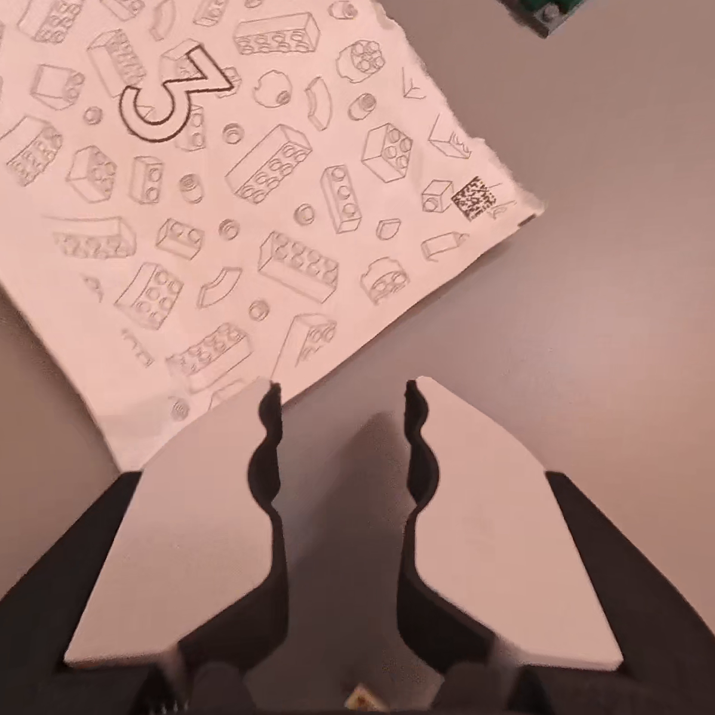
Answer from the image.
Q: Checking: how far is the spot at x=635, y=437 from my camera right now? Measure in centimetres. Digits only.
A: 15.9
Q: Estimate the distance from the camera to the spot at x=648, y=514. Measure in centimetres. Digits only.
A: 15.4
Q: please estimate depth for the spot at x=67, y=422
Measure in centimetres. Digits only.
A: 17.5
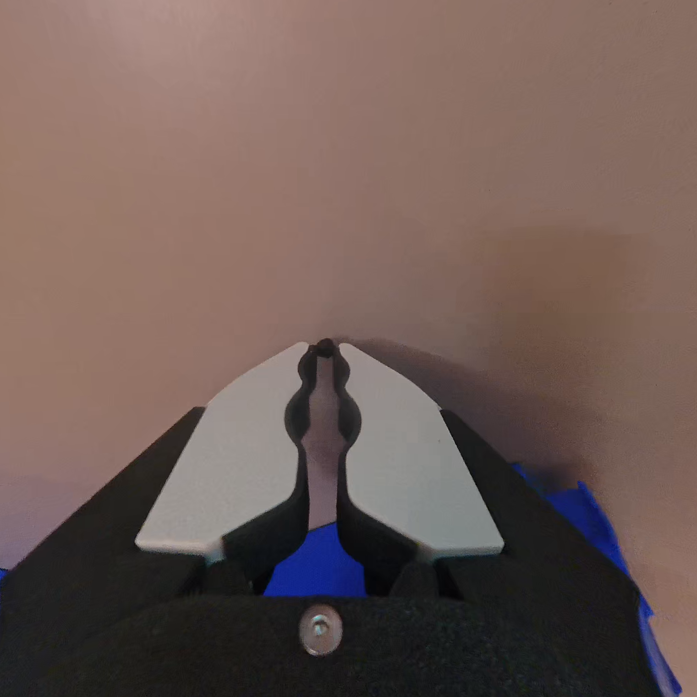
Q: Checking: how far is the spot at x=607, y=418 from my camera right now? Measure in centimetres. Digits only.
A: 16.7
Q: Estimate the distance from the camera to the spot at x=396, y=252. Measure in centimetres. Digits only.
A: 13.8
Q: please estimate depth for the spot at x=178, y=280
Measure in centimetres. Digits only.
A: 14.4
